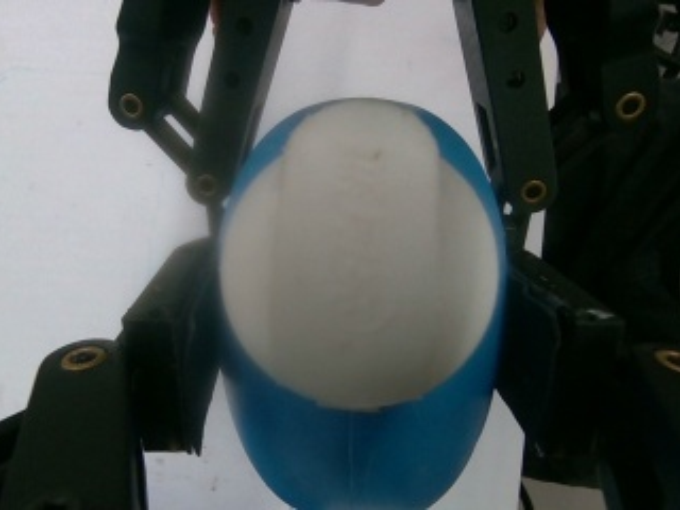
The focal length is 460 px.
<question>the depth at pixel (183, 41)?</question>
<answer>Approximately 9.5 cm</answer>
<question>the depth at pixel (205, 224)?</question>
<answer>Approximately 36.2 cm</answer>
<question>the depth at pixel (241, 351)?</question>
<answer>Approximately 7.9 cm</answer>
